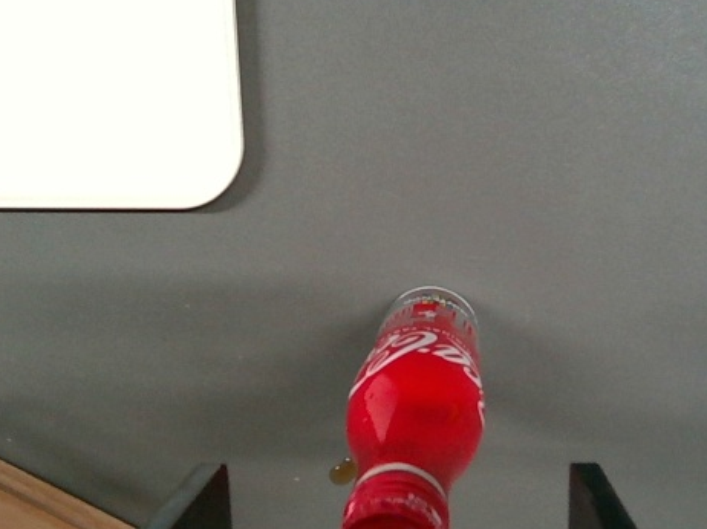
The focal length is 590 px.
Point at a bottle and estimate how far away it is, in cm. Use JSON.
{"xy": [417, 395], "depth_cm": 20.5}
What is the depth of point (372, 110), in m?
0.302
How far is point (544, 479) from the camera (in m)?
0.343
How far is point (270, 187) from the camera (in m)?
0.312
